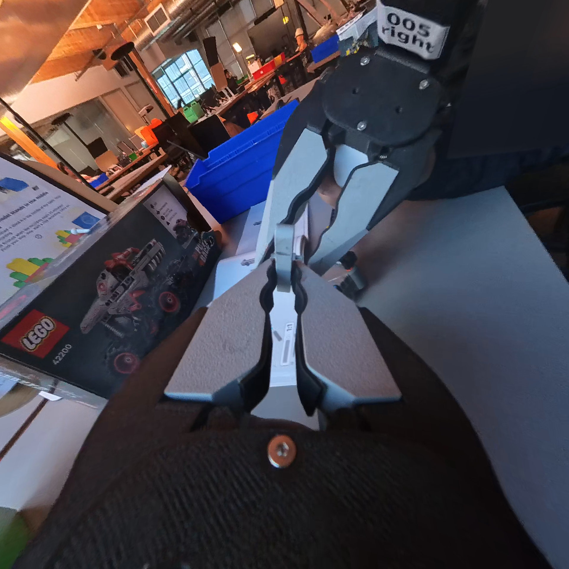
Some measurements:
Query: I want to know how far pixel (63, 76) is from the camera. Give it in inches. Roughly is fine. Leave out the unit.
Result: 186
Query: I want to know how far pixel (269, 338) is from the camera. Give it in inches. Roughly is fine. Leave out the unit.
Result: 3
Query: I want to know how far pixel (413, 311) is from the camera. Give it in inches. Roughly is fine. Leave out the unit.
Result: 8
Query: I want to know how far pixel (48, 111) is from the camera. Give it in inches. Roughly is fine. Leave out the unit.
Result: 181
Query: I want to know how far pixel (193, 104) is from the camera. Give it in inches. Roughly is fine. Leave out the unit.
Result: 155
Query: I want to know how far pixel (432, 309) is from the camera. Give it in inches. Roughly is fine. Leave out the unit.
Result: 8
